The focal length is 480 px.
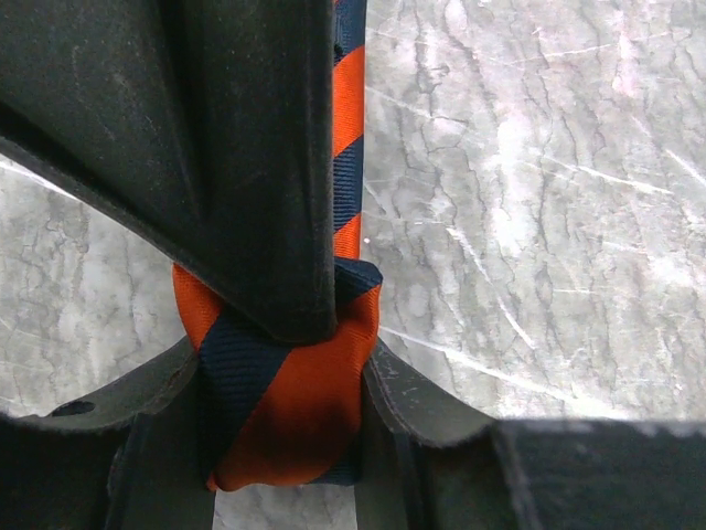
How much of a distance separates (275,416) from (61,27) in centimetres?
7.9

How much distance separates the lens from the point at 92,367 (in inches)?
5.75

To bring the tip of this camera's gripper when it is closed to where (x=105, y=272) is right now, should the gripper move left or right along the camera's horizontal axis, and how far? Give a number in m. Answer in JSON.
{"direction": "left", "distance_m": 0.063}

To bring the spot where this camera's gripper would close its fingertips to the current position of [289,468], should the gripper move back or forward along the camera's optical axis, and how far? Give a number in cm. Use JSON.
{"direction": "back", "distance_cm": 4.5}

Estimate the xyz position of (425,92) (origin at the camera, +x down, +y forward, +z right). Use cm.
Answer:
(-6.0, 16.9, 2.5)

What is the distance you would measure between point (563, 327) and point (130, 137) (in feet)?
0.462

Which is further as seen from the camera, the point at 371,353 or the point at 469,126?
the point at 469,126

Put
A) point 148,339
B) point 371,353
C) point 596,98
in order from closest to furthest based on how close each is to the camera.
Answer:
point 371,353 < point 148,339 < point 596,98

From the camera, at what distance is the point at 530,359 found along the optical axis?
0.157 meters

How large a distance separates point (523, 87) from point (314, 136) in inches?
4.99

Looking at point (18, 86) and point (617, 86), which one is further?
point (617, 86)

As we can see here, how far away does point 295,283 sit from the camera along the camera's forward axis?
9.1cm

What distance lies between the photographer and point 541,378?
157 millimetres

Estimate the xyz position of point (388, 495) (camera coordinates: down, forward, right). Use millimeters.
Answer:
(32, 66, 5)

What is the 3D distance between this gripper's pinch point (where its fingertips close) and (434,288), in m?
0.048

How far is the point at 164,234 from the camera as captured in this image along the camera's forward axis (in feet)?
0.274

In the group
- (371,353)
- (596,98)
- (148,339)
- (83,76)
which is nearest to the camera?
(83,76)

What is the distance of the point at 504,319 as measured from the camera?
159 millimetres

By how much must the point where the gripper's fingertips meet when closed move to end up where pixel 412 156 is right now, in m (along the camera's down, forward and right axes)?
(-0.055, 0.017, 0.039)

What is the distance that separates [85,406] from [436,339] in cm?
10.9

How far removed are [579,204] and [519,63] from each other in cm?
5.4

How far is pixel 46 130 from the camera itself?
0.071 m

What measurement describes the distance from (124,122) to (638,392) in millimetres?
165

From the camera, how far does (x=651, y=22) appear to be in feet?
0.590

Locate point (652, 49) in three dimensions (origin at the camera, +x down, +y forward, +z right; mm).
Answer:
(-77, 178, 106)

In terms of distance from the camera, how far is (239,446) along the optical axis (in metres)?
0.099

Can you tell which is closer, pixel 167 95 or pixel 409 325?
pixel 167 95
